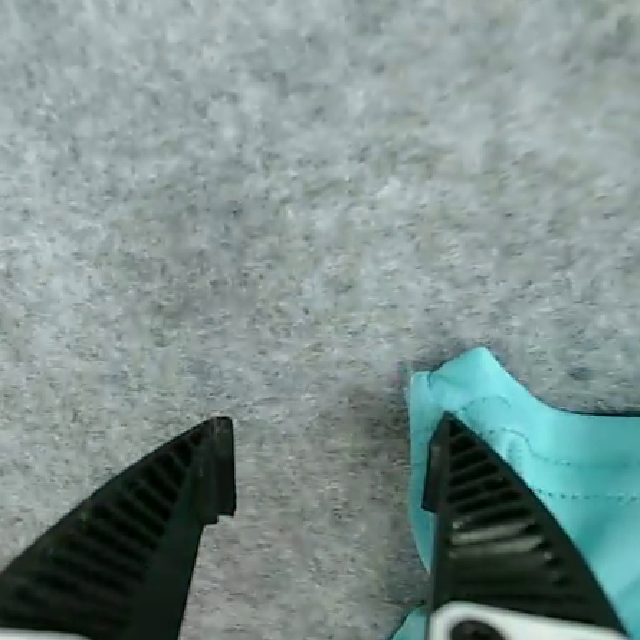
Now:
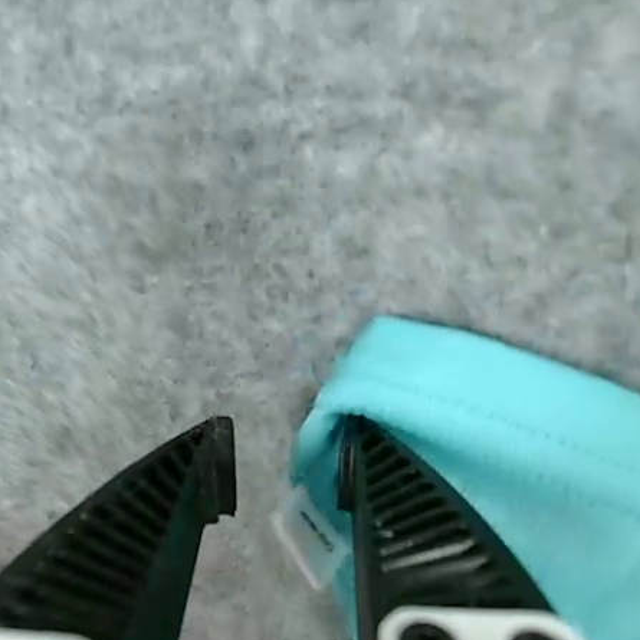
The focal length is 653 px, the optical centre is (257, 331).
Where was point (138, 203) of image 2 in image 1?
[151, 272]
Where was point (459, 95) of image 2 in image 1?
[407, 154]
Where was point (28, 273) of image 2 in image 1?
[62, 342]
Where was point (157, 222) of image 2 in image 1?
[169, 285]
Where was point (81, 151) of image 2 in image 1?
[97, 236]
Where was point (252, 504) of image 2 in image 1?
[280, 512]
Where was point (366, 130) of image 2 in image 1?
[335, 190]
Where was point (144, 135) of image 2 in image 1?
[148, 216]
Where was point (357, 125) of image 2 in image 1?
[327, 187]
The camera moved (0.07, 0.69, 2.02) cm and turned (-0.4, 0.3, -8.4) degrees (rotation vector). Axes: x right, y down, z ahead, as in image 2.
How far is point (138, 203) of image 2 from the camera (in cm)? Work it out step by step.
Same point in image 1: (151, 272)
Lens distortion: small
With the camera's turn undone = (151, 272) rotated by (0.4, -0.3, 8.4) degrees = (158, 252)
Disparity in y = 252 - 203 = 49 px
Pixels from centre = 252 - 331 = -79 px
Depth = (focal length × move down - pixels from centre × move ahead) / disparity = (653 × 0.69 - (-79) × 2.02) / 49 = (450.57 - (-159.58)) / 49 = 610.15 / 49 = 12.5 cm
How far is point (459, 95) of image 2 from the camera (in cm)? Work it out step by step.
Same point in image 1: (407, 154)
Lens distortion: small
With the camera's turn undone = (407, 154) rotated by (0.4, -0.3, 8.4) degrees = (428, 173)
Disparity in y = 173 - 95 = 78 px
Pixels from centre = 173 - 331 = -158 px
Depth = (focal length × move down - pixels from centre × move ahead) / disparity = (653 × 0.69 - (-158) × 2.02) / 78 = (450.57 - (-319.16)) / 78 = 769.73 / 78 = 9.9 cm
